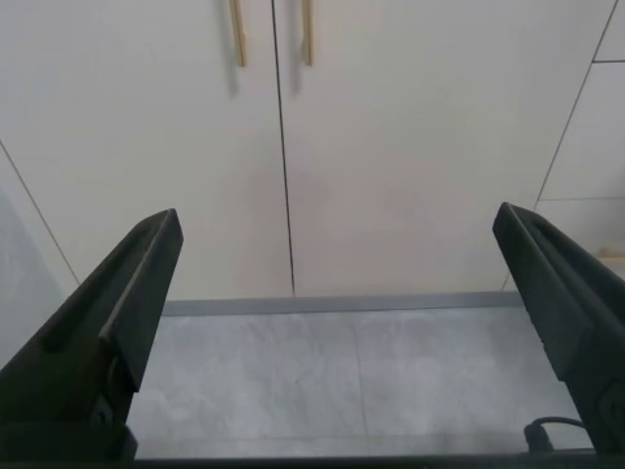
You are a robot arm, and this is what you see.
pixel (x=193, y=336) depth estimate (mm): 929
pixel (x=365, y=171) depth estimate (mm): 662
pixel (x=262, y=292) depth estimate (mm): 850
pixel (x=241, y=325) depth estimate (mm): 948
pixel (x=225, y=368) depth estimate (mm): 879
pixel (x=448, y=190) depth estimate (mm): 695
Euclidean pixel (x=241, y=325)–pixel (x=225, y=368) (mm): 105
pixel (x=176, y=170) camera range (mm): 645
